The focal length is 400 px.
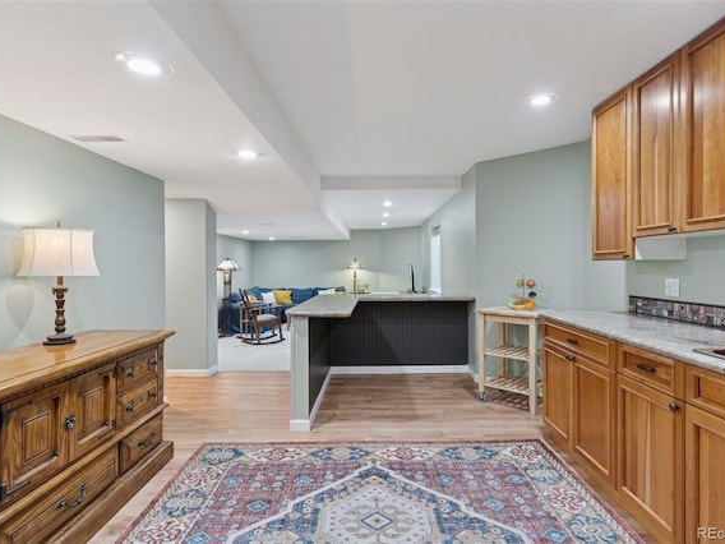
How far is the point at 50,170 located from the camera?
2.36m

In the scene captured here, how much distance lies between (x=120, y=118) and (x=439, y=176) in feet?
11.5

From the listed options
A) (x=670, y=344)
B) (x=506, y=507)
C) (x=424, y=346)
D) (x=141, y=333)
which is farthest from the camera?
(x=424, y=346)

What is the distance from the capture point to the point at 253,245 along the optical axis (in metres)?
10.3

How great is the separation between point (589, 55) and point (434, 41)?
847 millimetres

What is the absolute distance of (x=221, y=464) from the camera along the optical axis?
259 cm

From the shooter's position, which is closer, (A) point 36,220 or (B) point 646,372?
(B) point 646,372

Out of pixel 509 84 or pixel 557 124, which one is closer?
pixel 509 84

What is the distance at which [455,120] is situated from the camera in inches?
117

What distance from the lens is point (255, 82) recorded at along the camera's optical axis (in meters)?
2.16

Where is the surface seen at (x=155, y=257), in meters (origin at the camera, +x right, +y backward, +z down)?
(-1.82, -3.52, -0.13)

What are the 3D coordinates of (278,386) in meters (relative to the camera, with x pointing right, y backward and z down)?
(-0.91, -4.33, 1.24)

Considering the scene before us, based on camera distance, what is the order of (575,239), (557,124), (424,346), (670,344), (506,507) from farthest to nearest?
(424,346) > (575,239) > (557,124) > (506,507) > (670,344)

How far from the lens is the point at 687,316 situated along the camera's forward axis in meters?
2.23

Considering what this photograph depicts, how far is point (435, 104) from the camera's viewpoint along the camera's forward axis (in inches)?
105

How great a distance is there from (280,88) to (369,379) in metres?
3.21

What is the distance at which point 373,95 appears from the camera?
2.51 meters

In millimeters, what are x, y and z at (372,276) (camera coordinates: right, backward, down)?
(255, -10145, 112)

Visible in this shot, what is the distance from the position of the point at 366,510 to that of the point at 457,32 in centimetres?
240

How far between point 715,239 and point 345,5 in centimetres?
220

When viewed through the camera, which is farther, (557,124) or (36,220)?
(557,124)

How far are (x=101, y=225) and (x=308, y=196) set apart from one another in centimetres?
188

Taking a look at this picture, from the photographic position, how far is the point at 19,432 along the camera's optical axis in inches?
60.8
